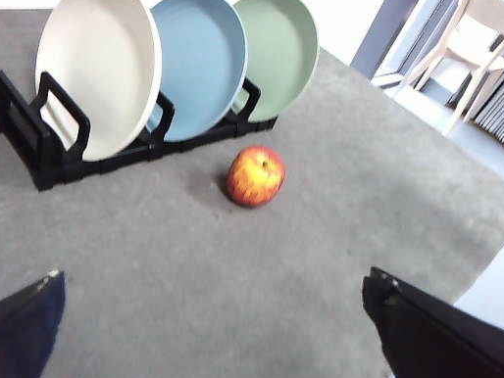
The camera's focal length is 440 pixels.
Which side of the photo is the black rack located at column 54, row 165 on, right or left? left
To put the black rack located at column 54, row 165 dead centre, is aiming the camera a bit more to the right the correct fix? no
